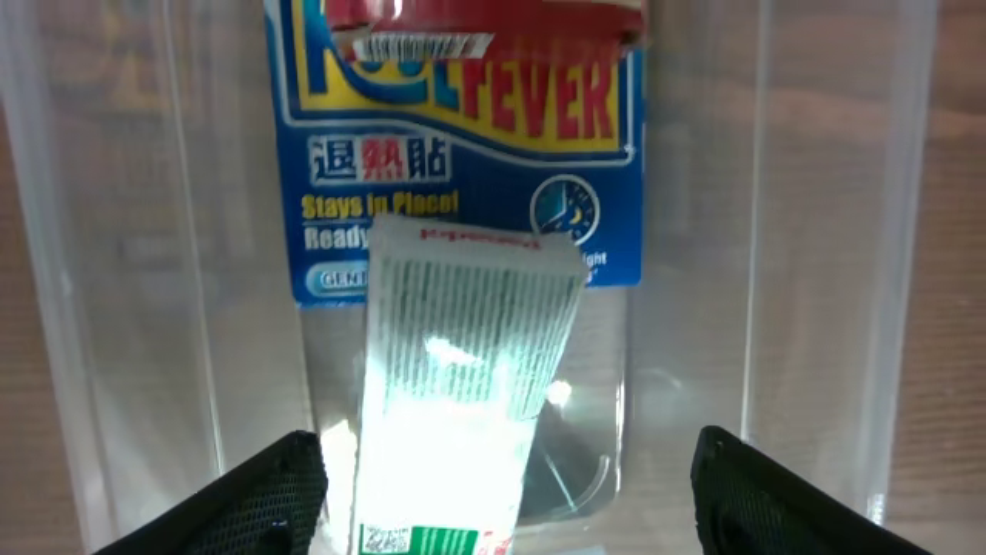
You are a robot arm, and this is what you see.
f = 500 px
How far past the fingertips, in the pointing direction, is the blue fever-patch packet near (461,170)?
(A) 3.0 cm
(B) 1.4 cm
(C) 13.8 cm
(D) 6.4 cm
D
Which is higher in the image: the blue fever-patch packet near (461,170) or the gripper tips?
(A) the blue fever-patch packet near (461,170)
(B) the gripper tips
A
